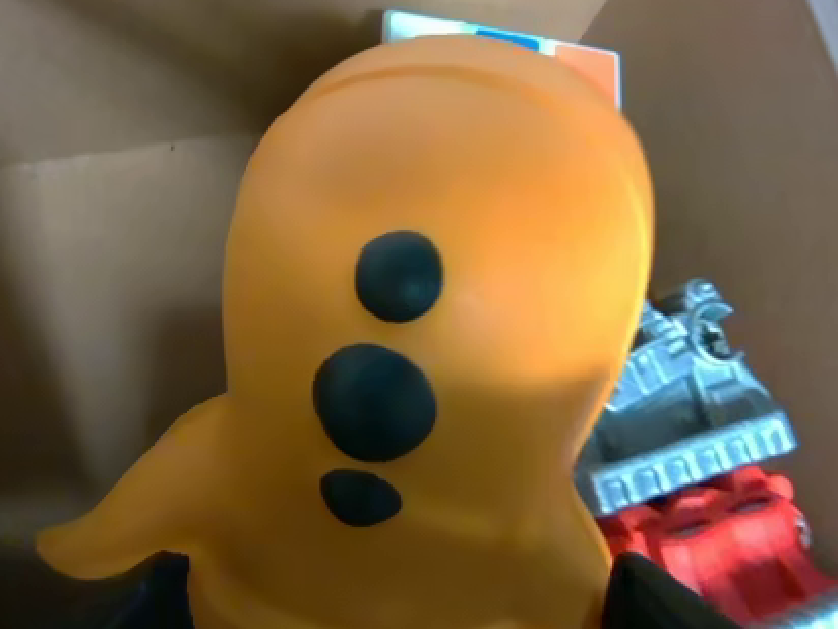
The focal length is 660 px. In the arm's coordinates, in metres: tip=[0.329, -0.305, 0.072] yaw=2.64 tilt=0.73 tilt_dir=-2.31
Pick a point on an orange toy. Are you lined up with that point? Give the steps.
Orange toy: pixel (424, 357)
Where the gripper would land if it went straight down: (380, 591)
Gap right in the image ≈ 0.000 m
Gap up in the image ≈ 0.029 m
Image right, in the arm's axes = (cos(yaw), sin(yaw)) = (cos(2.64), sin(2.64)) = (-0.877, 0.481)
Image up, in the arm's axes = (-sin(yaw), cos(yaw)) = (-0.481, -0.877)
Move = gap right × image right + gap up × image up = 0.000 × (-0.877, 0.481) + 0.029 × (-0.481, -0.877) = (-0.014, -0.025) m
New position = tip + move = (0.329, -0.305) + (-0.014, -0.025) = (0.315, -0.330) m
Distance to move = √((-0.014)² + (-0.025)²) = 0.029 m
Lined up (within 0.02 m)? 0.029 ≥ 0.02, so no
